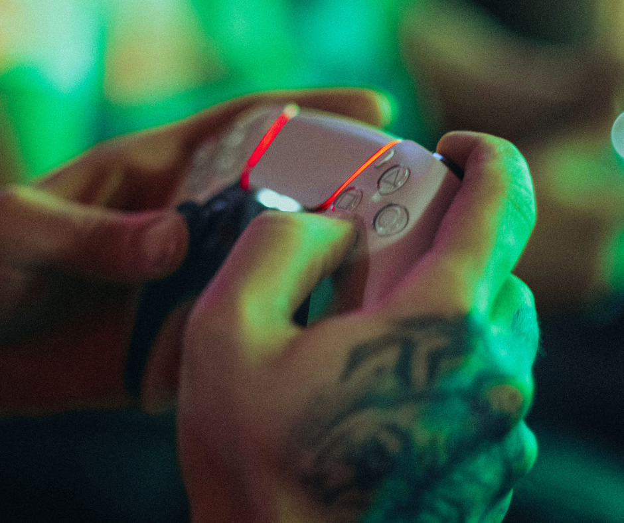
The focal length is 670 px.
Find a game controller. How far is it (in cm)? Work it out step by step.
Location: (306, 184)
Endpoints: (144, 290), (457, 168)
Apparent span = √((457 - 144)² + (290 - 168)²) = 336 px
True span ≈ 11.0 cm
Distance = focal length × true span / apparent span = 670 × 11.0 / 336 = 21.9 cm
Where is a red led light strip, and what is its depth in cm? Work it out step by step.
Location: (354, 176)
Endpoints: (311, 212), (399, 139)
Apparent span = √((399 - 311)² + (212 - 139)²) = 114 px
True span ≈ 3.6 cm
Distance = focal length × true span / apparent span = 670 × 3.6 / 114 = 21.2 cm
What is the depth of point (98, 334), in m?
0.235
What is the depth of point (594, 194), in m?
0.237
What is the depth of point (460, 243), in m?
0.159
